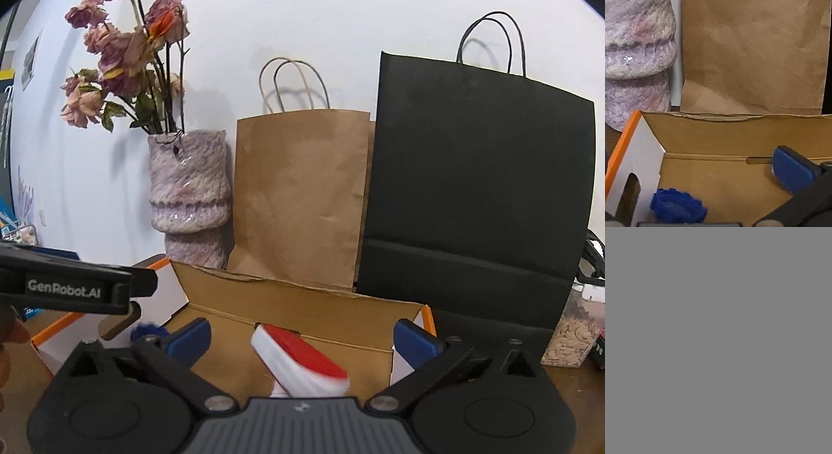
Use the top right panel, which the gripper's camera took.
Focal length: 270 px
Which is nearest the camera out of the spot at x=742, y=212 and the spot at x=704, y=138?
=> the spot at x=742, y=212
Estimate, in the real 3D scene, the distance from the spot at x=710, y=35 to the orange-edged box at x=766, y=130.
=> 14.5 cm
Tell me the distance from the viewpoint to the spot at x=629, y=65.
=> 30.8 cm
